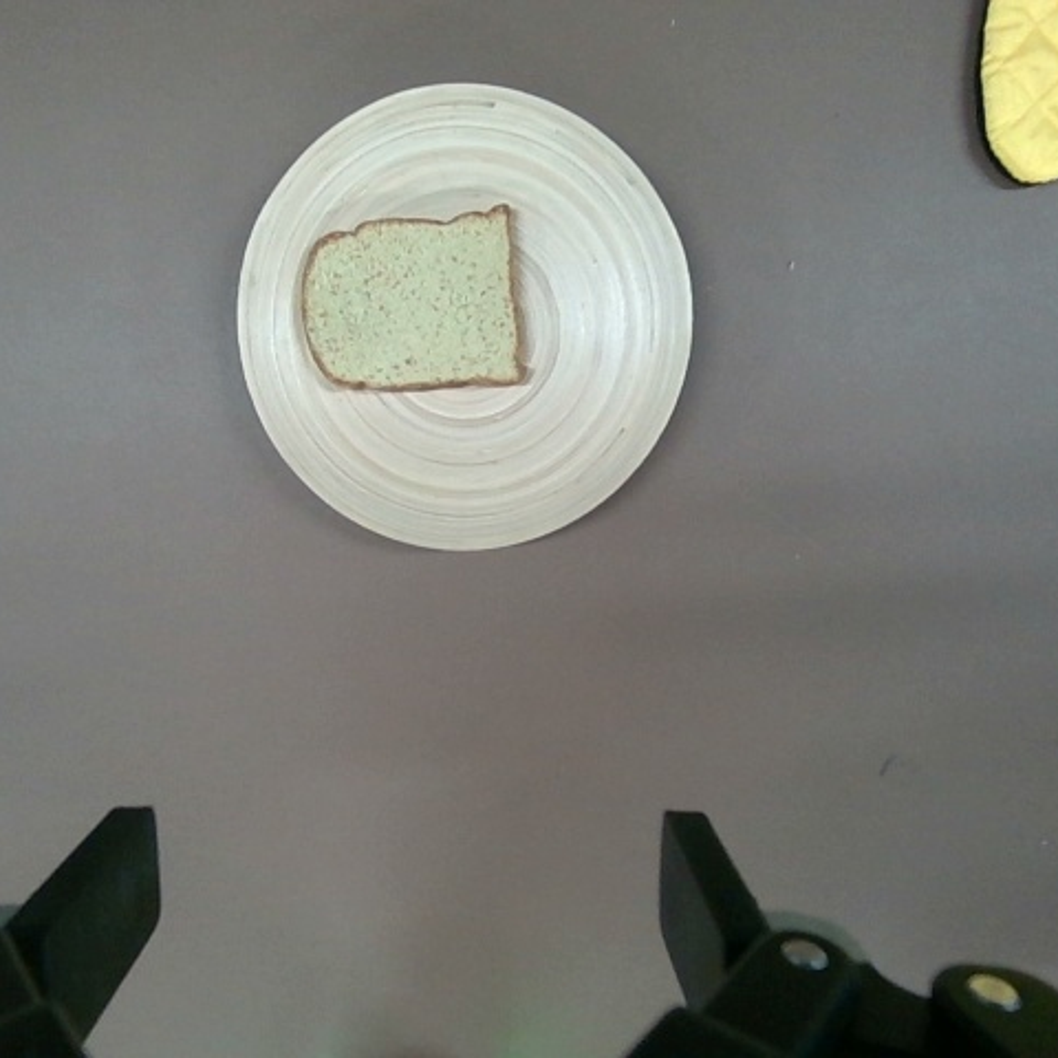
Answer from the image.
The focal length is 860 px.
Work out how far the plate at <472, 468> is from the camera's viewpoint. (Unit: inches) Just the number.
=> 23.6
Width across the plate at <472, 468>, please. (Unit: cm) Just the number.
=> 29.9
